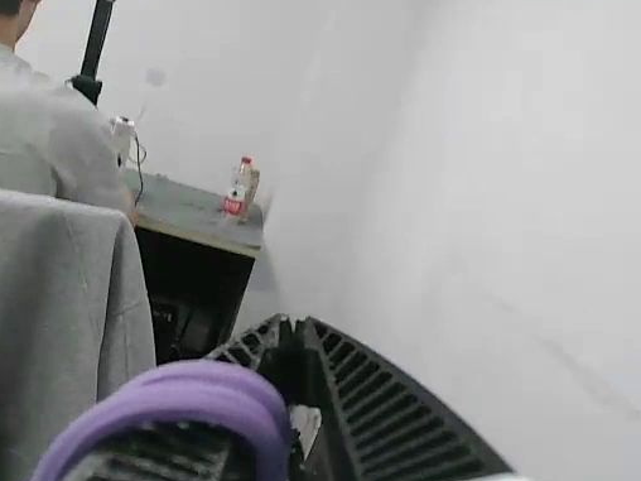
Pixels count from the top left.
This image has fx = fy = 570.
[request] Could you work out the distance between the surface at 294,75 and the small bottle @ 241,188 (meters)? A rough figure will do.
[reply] about 0.5 m
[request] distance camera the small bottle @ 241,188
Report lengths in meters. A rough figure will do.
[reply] about 1.9 m
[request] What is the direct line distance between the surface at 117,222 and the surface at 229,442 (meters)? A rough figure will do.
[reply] about 0.7 m
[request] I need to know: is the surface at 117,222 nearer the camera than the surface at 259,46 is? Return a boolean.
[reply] true
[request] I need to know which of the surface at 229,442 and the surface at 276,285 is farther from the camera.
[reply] the surface at 276,285
